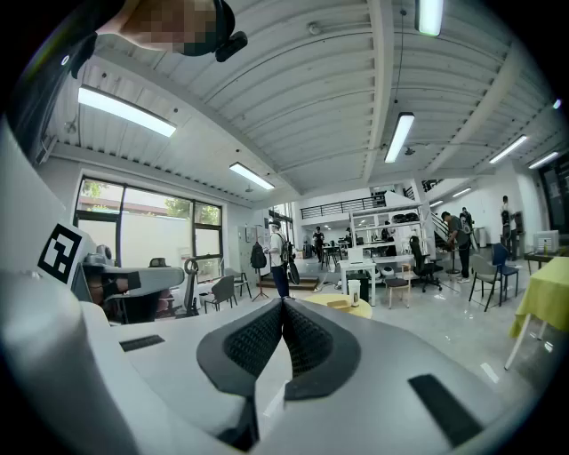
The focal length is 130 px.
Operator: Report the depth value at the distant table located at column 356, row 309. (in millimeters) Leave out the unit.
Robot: 813
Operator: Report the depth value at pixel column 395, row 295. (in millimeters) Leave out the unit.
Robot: 2053
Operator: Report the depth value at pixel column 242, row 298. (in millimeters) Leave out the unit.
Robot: 3074
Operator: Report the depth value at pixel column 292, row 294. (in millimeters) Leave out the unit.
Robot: 3210
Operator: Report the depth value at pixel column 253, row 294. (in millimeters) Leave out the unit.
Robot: 3335
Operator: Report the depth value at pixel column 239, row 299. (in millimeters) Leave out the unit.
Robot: 3028
